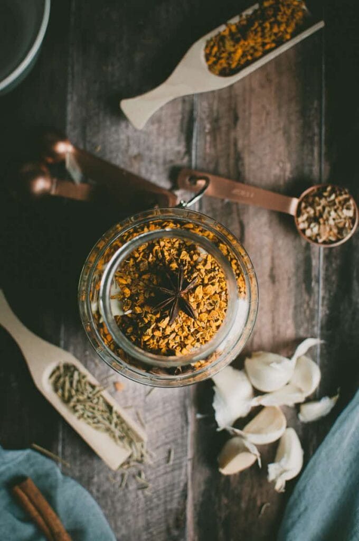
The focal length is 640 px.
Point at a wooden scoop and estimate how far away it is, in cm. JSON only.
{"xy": [199, 75], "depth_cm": 35.5}
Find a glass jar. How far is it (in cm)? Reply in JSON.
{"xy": [107, 319], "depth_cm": 29.1}
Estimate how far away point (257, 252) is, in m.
0.361
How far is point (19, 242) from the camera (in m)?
0.353
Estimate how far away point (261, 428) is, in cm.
35.4
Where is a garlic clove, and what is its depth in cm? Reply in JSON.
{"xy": [286, 460], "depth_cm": 35.5}
